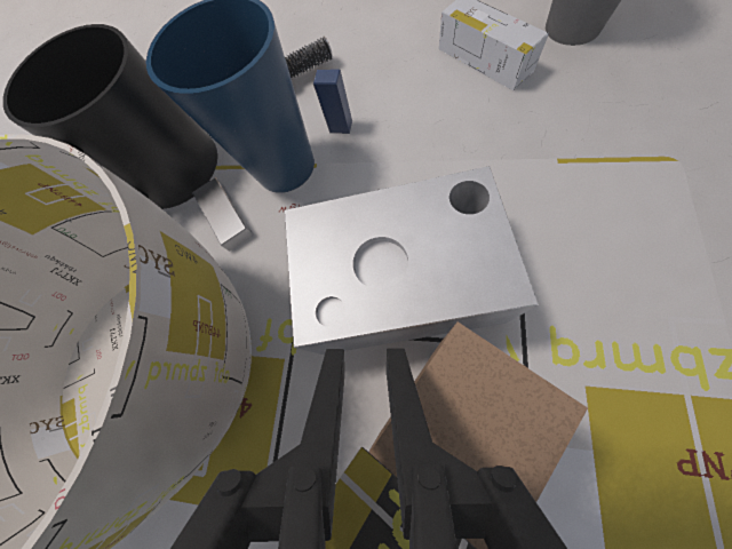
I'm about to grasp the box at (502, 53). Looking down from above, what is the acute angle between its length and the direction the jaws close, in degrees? roughly 48 degrees
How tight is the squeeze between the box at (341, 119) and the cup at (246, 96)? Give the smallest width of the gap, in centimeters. roughly 2 cm
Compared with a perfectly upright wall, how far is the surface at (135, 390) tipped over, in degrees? roughly 0 degrees
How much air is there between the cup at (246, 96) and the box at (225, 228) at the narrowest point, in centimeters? roughly 3 cm
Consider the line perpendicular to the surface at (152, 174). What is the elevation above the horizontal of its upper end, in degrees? roughly 0 degrees
